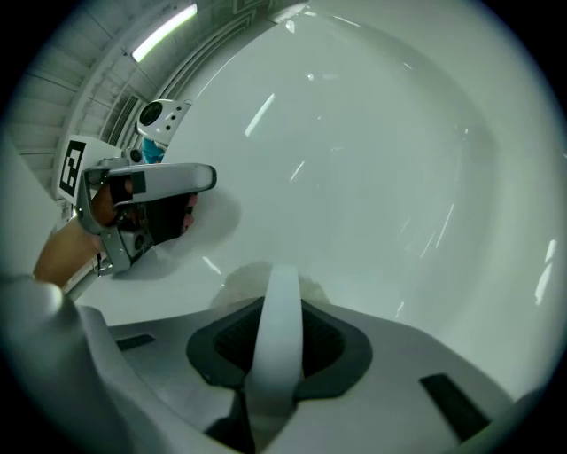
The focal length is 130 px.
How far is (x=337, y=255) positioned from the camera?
0.17m

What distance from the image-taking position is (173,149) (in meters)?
0.17

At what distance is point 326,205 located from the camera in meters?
0.17

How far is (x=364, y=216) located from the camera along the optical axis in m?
0.17

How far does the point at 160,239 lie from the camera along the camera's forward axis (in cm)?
13.5

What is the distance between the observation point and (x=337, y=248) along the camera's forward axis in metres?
0.17
